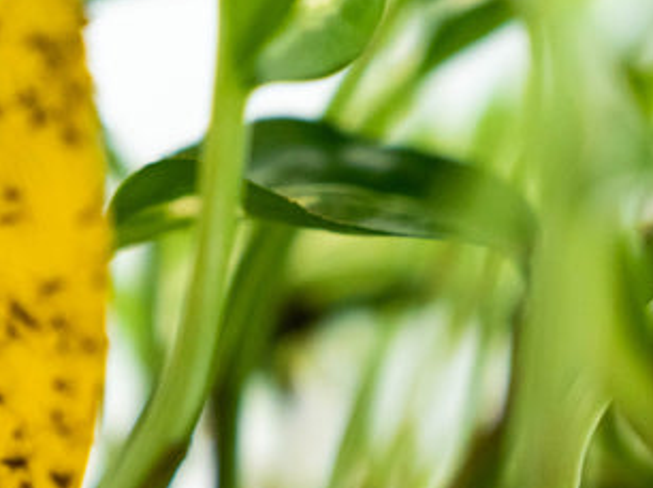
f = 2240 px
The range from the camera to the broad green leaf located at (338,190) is 29 cm.
